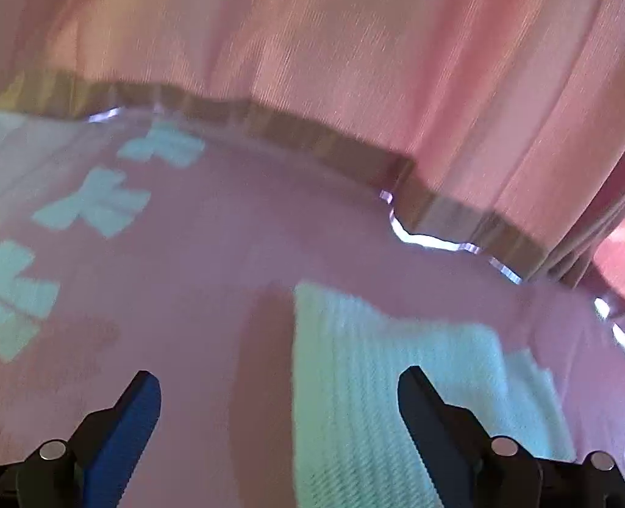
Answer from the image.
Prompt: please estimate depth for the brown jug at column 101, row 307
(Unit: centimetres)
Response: This photo doesn't show any brown jug.

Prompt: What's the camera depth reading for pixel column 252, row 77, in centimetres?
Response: I'd estimate 42.7 cm.

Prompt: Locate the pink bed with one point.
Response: column 169, row 265

